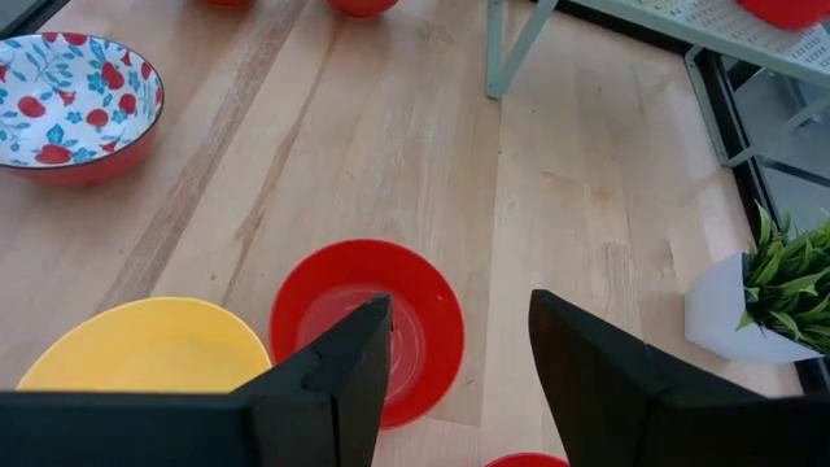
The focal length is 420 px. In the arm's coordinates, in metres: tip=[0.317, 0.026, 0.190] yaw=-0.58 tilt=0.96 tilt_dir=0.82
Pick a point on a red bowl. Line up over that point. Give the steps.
Red bowl: at (422, 324)
Where the gripper would land: (365, 426)
Error right in the picture: about 0.035 m
Error up in the picture: about 0.066 m
Picture right, in the arm's axes = (cos(yaw), sin(yaw)) = (cos(-0.58), sin(-0.58)) = (0.836, -0.548)
Picture up, in the arm's axes = (-sin(yaw), cos(yaw)) = (0.548, 0.836)
Move = error right * picture right + error up * picture up = 0.035 * (0.836, -0.548) + 0.066 * (0.548, 0.836) = (0.065, 0.036) m
Goal = tip + move = (0.317, 0.026) + (0.065, 0.036) = (0.382, 0.062) m
Length of the move = sqrt(0.065^2 + 0.036^2) = 0.074 m
Lined up to begin with (within 0.02 m)? 0.074 >= 0.02, so no
